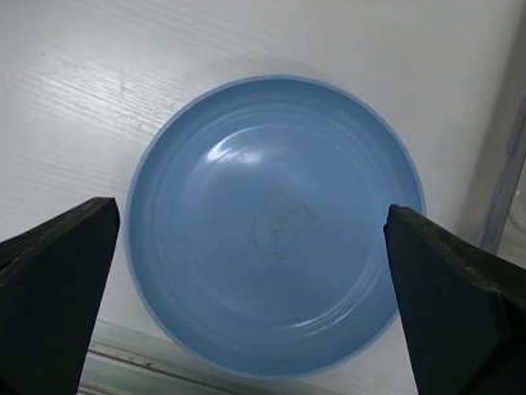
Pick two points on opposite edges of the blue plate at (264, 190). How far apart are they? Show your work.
Actual size ≈ 19.6 cm
Edge pixels: (232, 371), (308, 81)
Apparent size = √((308 − 232)² + (371 − 81)²) = 300 px
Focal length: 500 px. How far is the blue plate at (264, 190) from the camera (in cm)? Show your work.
Depth = focal length × actual size / apparent size = 500 × 19.6 / 300 = 32.7 cm
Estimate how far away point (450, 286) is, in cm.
9.7
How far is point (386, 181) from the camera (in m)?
0.35
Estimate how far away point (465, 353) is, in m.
0.09
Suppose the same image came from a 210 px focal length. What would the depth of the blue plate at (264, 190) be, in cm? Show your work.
Depth = focal length × actual size / apparent size = 210 × 19.6 / 300 = 13.7 cm
